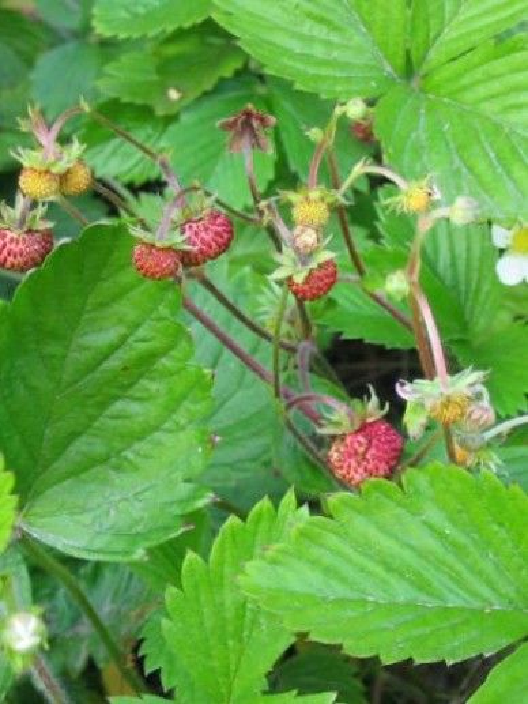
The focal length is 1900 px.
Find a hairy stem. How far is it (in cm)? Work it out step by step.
Location: (83, 606)
Opposite edges: (26, 534), (144, 691)
Span in pixels = √((144 - 26)² + (691 - 534)²) = 196 px
Actual span ≈ 3.2 cm
Distance from the camera = focal length · actual span / span in pixels = 1900 · 3.2 / 196 = 31.0 cm
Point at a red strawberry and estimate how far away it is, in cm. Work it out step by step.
Location: (365, 452)
Opposite edges: (331, 469), (400, 436)
Span in pixels = √((400 - 331)² + (469 - 436)²) = 76 px
Actual span ≈ 1.2 cm
Distance from the camera = focal length · actual span / span in pixels = 1900 · 1.2 / 76 = 30.0 cm
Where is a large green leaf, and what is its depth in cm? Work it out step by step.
Location: (225, 617)
Opposite edges: (200, 699), (260, 503)
Span in pixels = √((260 - 200)² + (699 - 503)²) = 205 px
Actual span ≈ 3.1 cm
Distance from the camera = focal length · actual span / span in pixels = 1900 · 3.1 / 205 = 28.7 cm
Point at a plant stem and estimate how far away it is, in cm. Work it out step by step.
Location: (355, 251)
Opposite edges: (328, 151), (411, 331)
Span in pixels = √((411 - 328)² + (331 - 151)²) = 198 px
Actual span ≈ 3.3 cm
Distance from the camera = focal length · actual span / span in pixels = 1900 · 3.3 / 198 = 31.7 cm
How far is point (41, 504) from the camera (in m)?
0.297
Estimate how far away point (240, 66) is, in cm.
39.8
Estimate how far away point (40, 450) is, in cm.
29.7
